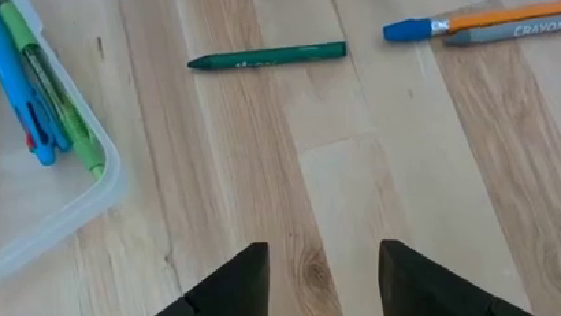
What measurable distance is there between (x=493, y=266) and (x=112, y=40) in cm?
24.3

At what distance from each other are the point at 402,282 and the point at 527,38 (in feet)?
0.697

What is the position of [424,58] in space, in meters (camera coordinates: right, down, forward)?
(0.079, -0.055, 0.246)

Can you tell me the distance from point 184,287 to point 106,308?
0.042 m

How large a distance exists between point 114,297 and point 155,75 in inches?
4.88

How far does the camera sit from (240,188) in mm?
234

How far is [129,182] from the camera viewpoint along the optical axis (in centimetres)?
24.1

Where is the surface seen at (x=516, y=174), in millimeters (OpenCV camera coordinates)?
(120, 8, 223)

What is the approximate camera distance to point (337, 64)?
250 millimetres

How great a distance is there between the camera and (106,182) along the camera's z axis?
9.07 inches

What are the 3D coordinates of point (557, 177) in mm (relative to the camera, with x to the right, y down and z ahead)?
(140, 10, 221)

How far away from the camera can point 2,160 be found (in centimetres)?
24.9

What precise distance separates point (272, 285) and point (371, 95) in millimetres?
114

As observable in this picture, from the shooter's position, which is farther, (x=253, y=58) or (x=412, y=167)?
(x=253, y=58)

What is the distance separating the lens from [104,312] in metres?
0.222

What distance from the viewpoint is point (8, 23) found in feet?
0.861

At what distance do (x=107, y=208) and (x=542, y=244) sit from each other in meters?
0.224

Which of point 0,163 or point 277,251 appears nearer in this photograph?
point 277,251

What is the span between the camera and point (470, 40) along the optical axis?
241 millimetres

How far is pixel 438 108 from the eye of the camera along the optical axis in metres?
0.237
